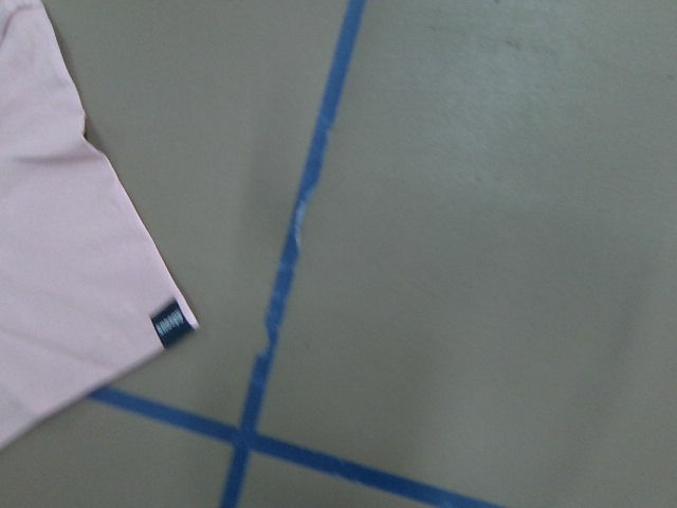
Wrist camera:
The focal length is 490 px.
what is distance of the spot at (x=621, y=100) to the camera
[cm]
26.3
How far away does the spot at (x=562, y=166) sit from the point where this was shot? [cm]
26.4
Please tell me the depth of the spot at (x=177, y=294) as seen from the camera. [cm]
28.3
